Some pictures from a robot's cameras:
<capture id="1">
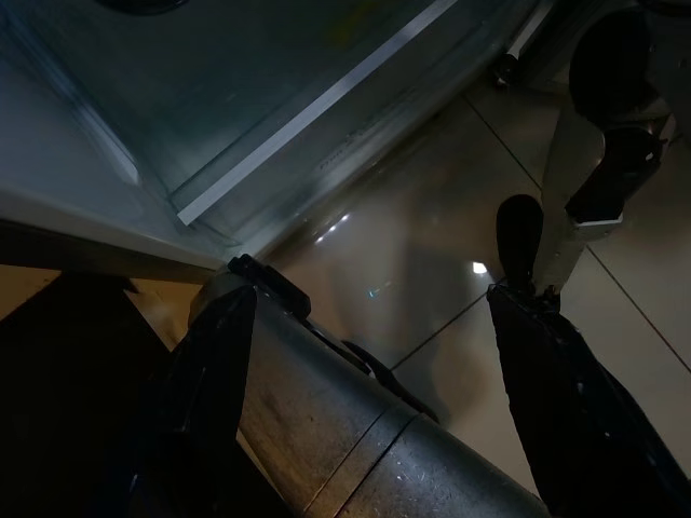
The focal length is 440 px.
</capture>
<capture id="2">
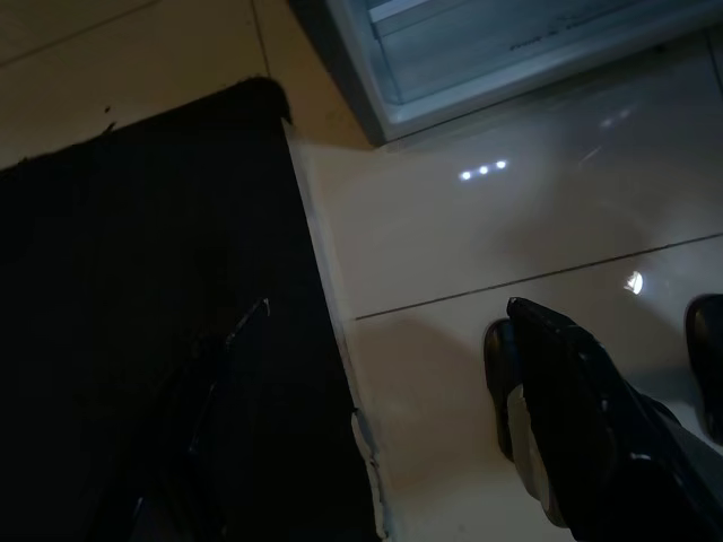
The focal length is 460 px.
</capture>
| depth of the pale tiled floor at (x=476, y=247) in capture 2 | 24.7 in. |
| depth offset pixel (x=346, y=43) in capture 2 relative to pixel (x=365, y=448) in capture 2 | -11.4 in. |
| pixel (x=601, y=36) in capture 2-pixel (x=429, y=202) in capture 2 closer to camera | Pixel (x=601, y=36) in capture 2. |
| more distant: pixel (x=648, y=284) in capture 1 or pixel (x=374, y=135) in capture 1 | Pixel (x=648, y=284) in capture 1. |
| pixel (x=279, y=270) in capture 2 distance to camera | 26.5 in. |
